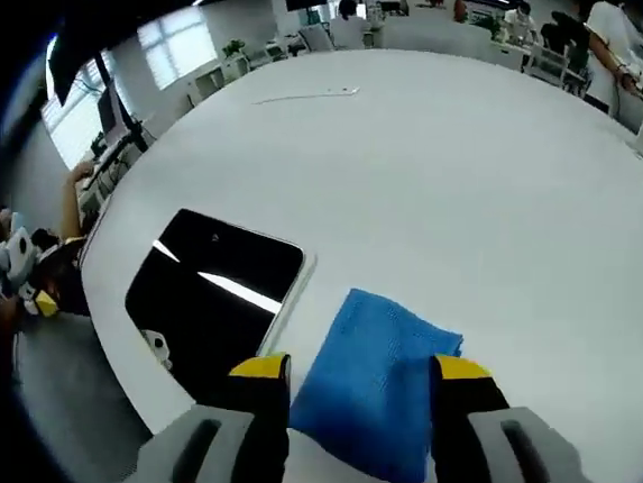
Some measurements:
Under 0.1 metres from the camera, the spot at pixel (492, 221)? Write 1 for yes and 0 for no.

0

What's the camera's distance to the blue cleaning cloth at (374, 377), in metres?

0.104 metres

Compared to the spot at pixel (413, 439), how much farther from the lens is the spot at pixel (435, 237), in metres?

0.099 metres

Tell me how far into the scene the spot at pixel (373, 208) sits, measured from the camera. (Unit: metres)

0.210 metres

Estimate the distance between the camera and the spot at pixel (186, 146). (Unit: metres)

0.469 metres

